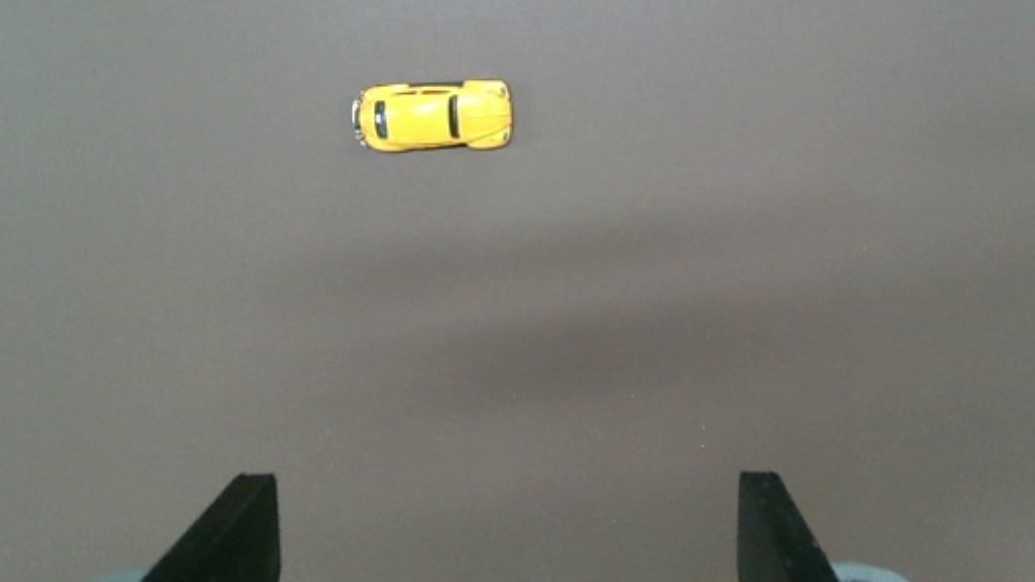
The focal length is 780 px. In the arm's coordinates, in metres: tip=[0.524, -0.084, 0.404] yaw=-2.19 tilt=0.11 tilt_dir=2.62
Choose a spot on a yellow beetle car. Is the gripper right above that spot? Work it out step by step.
Yellow beetle car: at (454, 111)
Going straight down, the gripper lands at: (539, 163)
Error right in the picture ~ -0.056 m
Error up in the picture ~ 0.041 m
Picture right, in the arm's axes = (cos(yaw), sin(yaw)) = (cos(-2.19), sin(-2.19)) = (-0.580, -0.814)
Picture up, in the arm's axes = (-sin(yaw), cos(yaw)) = (0.814, -0.580)
Move = error right * picture right + error up * picture up = -0.056 * (-0.580, -0.814) + 0.041 * (0.814, -0.580) = (0.066, 0.022) m
Goal = tip + move = (0.524, -0.084) + (0.066, 0.022) = (0.590, -0.062) m
Length of the move = sqrt(0.066**2 + 0.022**2) = 0.070 m
Lined up (within 0.02 m)? 0.070 >= 0.02, so no
